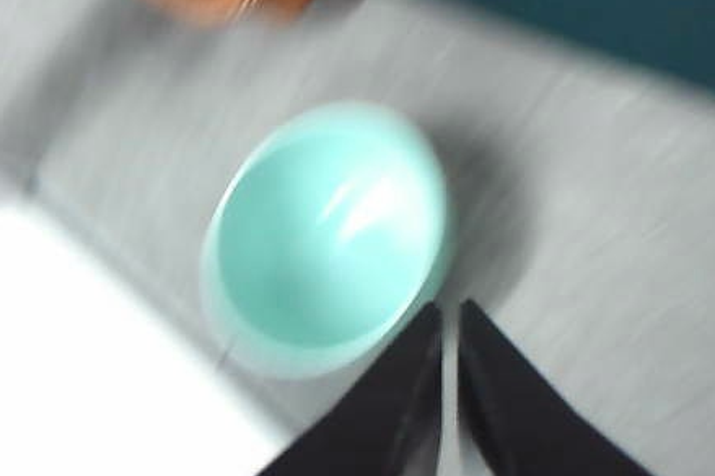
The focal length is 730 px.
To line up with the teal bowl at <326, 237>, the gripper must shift left.
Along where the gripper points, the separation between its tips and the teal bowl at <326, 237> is 24.0 centimeters.
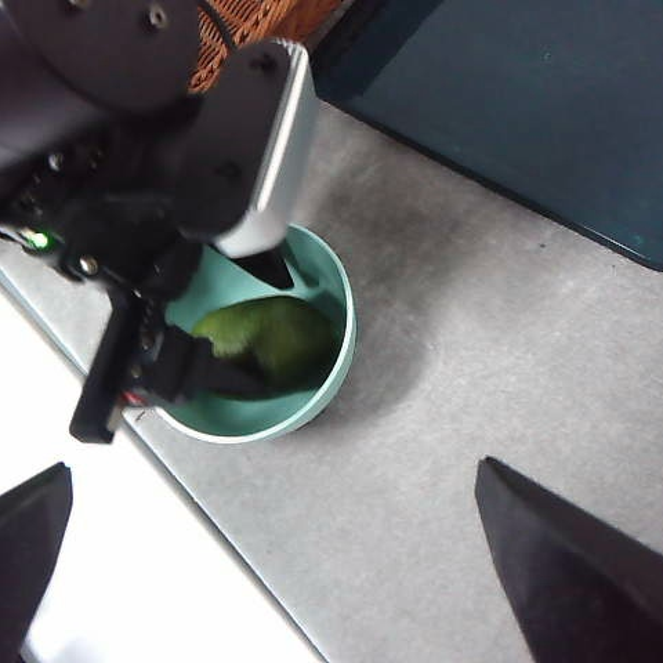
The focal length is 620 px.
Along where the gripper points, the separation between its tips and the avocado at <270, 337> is 17.9 centimeters.
